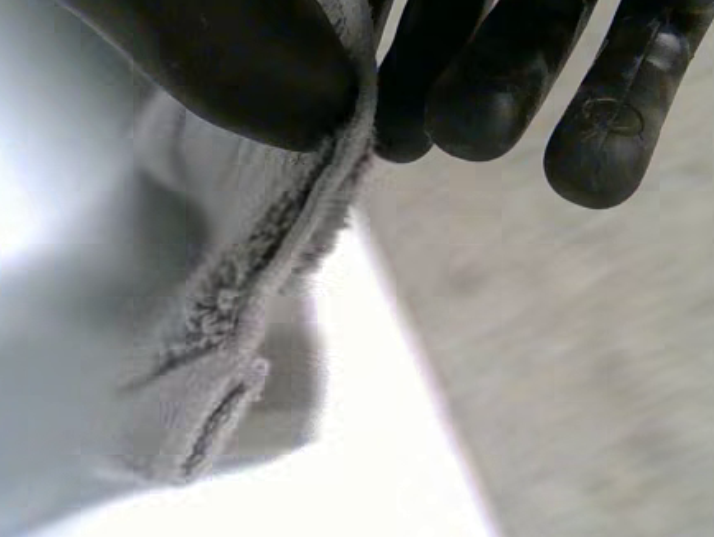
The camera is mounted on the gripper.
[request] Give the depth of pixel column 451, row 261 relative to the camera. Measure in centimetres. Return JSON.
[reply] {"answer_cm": 59.3}
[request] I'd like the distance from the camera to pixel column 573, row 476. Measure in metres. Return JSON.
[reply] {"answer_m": 0.560}
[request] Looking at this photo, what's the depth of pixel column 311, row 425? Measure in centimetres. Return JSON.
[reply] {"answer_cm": 44.6}
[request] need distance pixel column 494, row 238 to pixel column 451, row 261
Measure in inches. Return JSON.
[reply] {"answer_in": 1.8}
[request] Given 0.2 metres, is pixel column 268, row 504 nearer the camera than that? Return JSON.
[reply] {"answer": false}
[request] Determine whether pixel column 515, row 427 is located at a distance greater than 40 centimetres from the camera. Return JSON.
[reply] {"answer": true}
